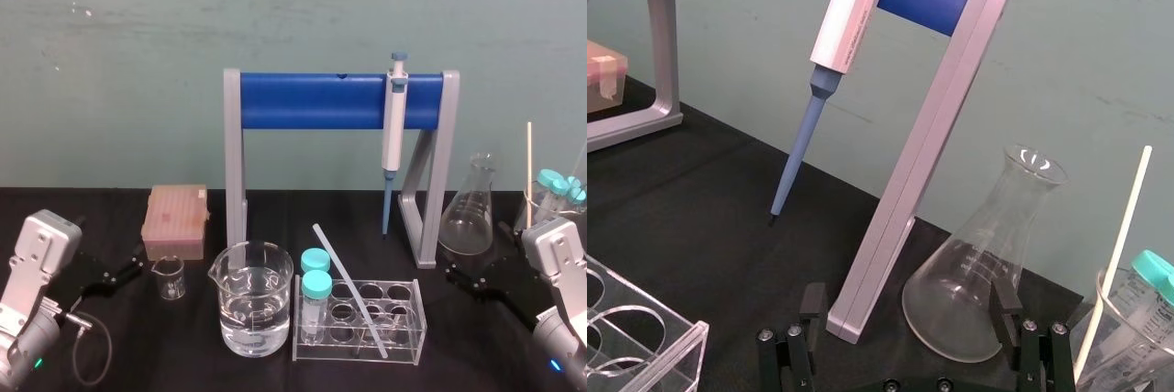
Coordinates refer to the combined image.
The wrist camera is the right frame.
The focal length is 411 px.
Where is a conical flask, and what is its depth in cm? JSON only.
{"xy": [989, 260], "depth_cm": 26.3}
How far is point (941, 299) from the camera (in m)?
0.279
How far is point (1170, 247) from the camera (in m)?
0.612
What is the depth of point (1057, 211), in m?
0.652
